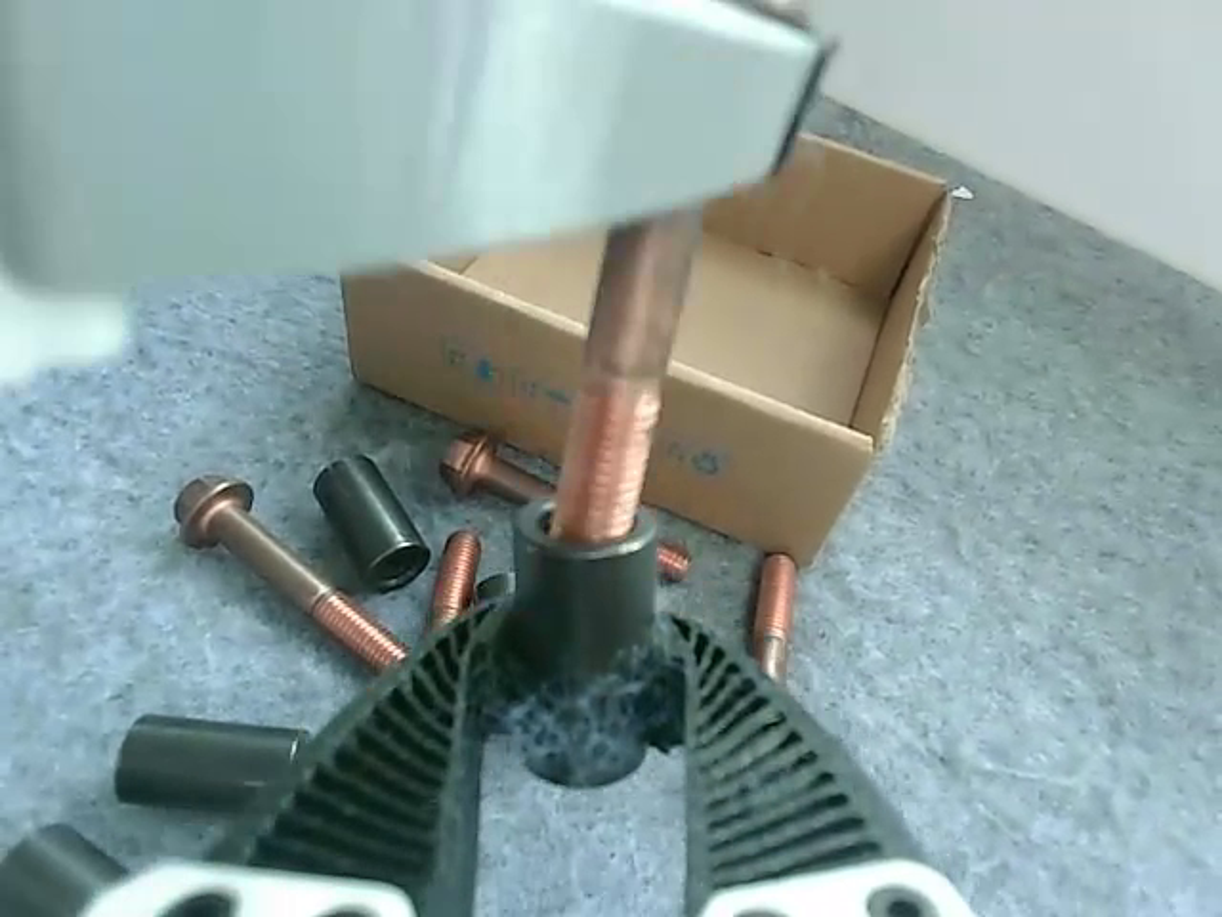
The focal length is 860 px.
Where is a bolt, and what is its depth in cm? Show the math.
Location: (214, 516)
Endpoints: (181, 490), (383, 625)
Size in pixels = √((383 − 181)² + (625 − 490)²) = 243 px
True size ≈ 6.1 cm
Depth = focal length × true size / size in pixels = 860 × 6.1 / 243 = 21.6 cm
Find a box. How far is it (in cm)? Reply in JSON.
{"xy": [804, 314], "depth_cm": 33.2}
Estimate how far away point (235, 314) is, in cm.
28.6
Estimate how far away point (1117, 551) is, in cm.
27.7
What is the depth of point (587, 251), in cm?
33.6
